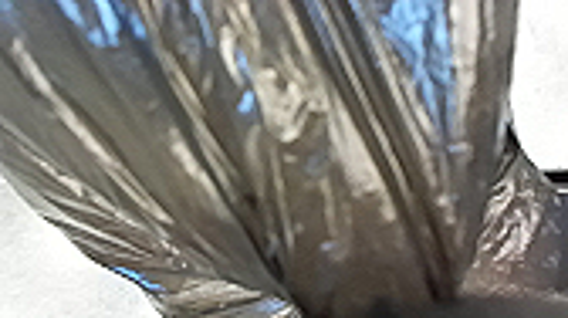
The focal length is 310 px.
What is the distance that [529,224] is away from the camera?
128 millimetres

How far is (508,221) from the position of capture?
126 millimetres

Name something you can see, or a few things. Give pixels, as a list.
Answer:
- trash bag (329,160)

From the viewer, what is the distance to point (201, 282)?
6.84 inches

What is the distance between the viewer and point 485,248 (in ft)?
0.401

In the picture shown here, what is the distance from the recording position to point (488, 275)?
0.398ft

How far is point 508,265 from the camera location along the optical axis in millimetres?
126

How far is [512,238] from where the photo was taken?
0.414 feet

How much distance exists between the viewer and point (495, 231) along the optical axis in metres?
0.126
